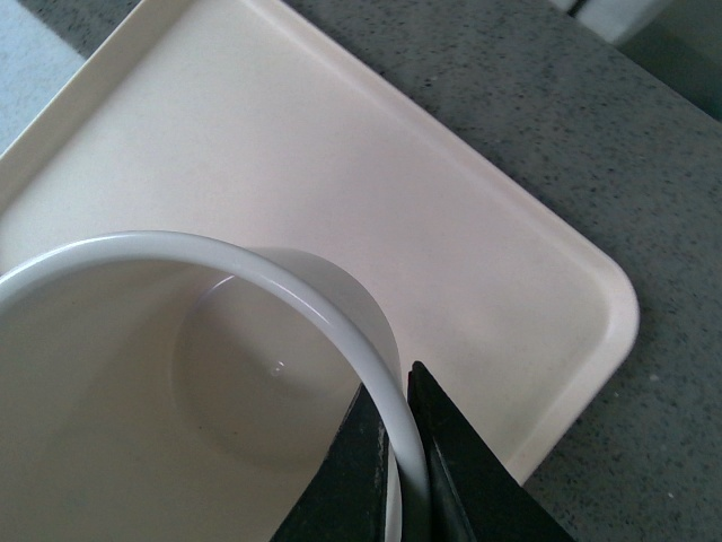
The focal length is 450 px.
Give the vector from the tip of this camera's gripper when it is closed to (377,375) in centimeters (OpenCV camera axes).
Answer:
(-0.5, -0.7, -2.9)

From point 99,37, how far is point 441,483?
294mm

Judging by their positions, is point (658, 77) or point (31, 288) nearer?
point (31, 288)

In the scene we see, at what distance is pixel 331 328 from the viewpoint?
0.231ft

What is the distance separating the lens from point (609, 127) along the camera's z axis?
0.237 metres

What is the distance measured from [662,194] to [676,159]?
0.021m

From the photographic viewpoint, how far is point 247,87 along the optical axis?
24.2cm

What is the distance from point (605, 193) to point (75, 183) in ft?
0.922

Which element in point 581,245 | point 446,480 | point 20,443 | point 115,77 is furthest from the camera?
point 115,77

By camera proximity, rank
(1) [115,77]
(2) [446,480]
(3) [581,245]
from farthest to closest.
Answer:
(1) [115,77], (3) [581,245], (2) [446,480]

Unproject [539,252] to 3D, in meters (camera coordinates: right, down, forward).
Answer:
(0.091, -0.012, 0.228)

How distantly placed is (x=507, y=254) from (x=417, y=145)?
73mm

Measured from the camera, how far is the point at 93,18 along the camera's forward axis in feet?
0.828

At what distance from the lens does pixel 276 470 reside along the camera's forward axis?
0.159m

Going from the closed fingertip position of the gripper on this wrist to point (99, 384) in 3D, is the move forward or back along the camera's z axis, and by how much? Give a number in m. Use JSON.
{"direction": "forward", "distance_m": 0.021}

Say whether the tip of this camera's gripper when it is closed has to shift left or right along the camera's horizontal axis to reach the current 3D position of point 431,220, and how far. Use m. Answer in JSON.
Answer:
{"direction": "right", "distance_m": 0.028}

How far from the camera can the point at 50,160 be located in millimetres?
241

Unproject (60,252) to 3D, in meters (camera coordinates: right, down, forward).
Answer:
(-0.048, -0.004, 0.072)

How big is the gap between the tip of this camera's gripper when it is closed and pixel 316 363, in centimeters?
7.4

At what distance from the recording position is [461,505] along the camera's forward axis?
61 mm

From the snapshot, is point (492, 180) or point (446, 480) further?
point (492, 180)

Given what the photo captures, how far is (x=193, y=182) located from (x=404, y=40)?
0.138 m

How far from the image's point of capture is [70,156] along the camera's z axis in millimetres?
241

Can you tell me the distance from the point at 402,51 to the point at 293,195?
3.92 inches

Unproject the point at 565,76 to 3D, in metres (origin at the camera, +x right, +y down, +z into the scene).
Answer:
(0.110, -0.108, 0.241)

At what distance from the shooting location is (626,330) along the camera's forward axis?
0.703 feet

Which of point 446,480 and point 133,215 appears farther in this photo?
point 133,215
